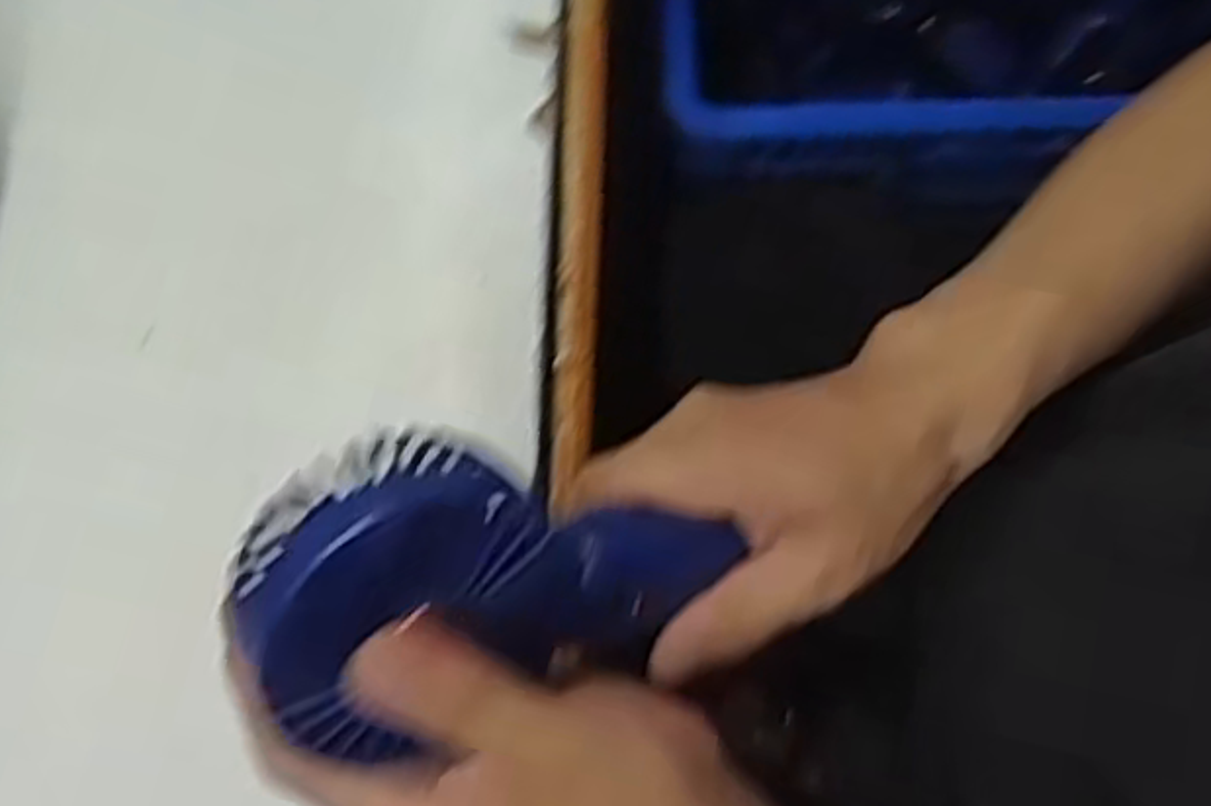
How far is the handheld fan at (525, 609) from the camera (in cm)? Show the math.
Edges: (283, 739), (733, 523)
Physical span: about 13.4 cm
Span in the image = sqrt((733 - 283)^2 + (739 - 523)^2) = 499 px
Focal length: about 1190 px
Distance = focal length * physical span / span in the image = 1190 * 13.4 / 499 = 32.0 cm
